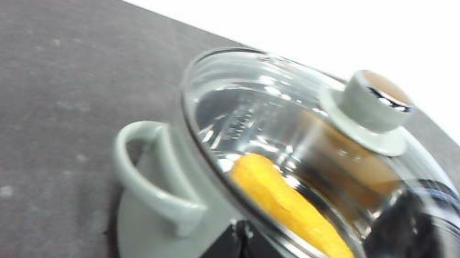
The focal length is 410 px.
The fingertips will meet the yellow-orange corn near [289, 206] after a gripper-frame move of 3.8 cm to the right, 8.2 cm down and 17.2 cm forward.
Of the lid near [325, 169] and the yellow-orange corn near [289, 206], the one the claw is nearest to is the yellow-orange corn.
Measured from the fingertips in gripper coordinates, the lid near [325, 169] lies 8.2 cm to the right, 8.4 cm down and 25.3 cm forward.
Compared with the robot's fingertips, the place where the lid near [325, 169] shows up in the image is higher.
